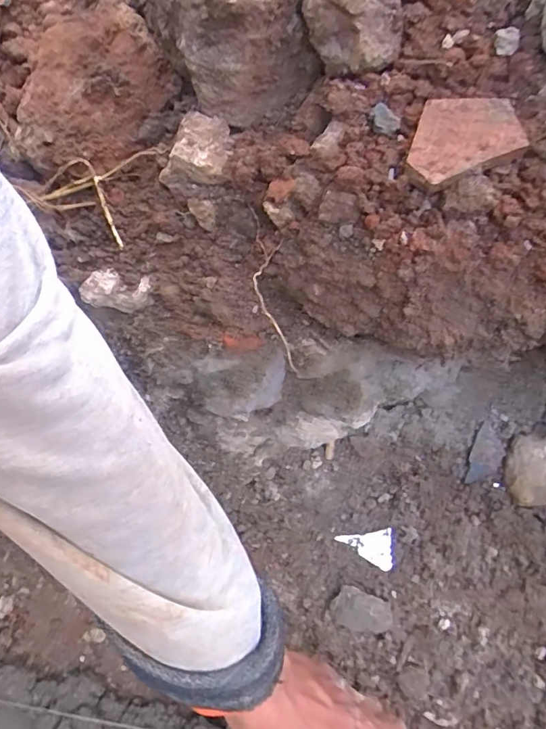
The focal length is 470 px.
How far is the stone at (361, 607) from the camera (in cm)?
38.7
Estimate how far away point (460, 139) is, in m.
0.23
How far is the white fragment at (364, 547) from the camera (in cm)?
40.3
